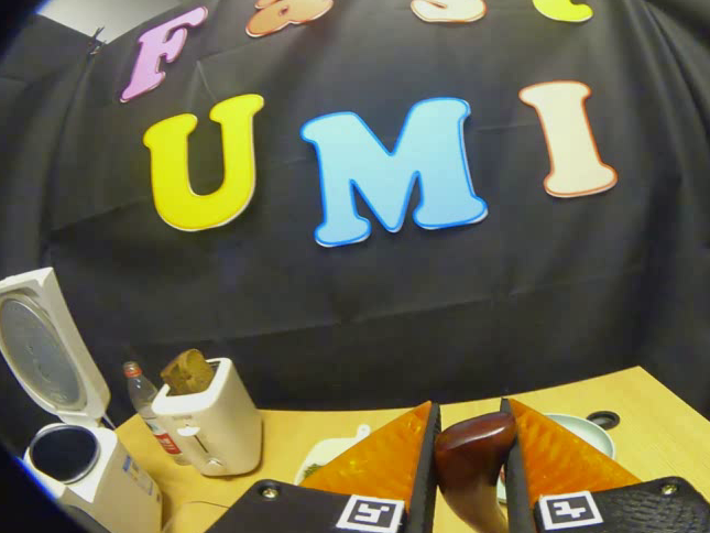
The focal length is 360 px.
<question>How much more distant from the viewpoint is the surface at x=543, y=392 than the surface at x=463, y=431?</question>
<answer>Around 41.8 centimeters.</answer>
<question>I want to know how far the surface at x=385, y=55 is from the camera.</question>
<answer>Around 65.3 centimeters.</answer>
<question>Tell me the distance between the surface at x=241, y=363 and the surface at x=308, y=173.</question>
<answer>Around 47.0 centimeters.</answer>
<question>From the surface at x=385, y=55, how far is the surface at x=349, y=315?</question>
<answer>Around 62.5 centimeters.</answer>
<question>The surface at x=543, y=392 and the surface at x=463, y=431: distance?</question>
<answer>Around 53.8 centimeters.</answer>
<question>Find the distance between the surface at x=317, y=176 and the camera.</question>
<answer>Around 68.8 centimeters.</answer>
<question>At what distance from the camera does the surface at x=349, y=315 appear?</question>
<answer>Around 68.9 centimeters.</answer>
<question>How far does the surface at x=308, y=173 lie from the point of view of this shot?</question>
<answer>Around 69.0 centimeters.</answer>
